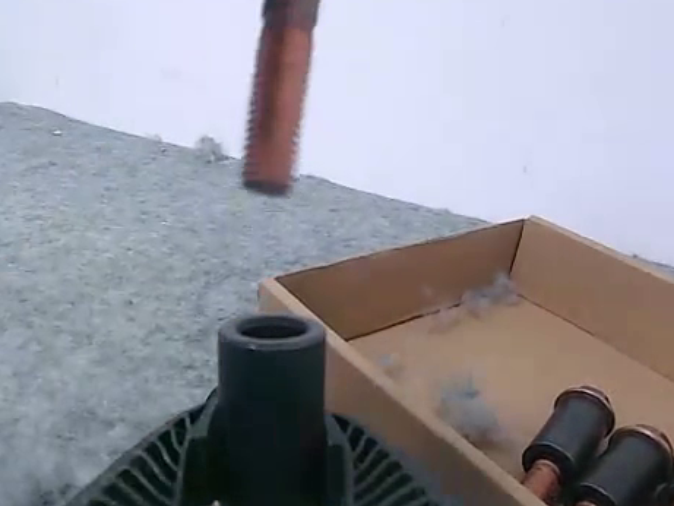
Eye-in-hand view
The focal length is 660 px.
Work out how far the box at (x=461, y=474) is from the spot at (x=218, y=63). Reply in plain English. -> Between the box at (x=461, y=474) and the spot at (x=218, y=63), the distance is 41.9 cm.
How far from the camera would you say the box at (x=461, y=474) is? Reply in plain English. -> Seen from the camera, the box at (x=461, y=474) lies at a depth of 17.2 cm.
From where this photo was taken, how far away is the spot at (x=123, y=123)? Reply in plain English. -> In camera coordinates, the spot at (x=123, y=123) has a depth of 58.3 cm.
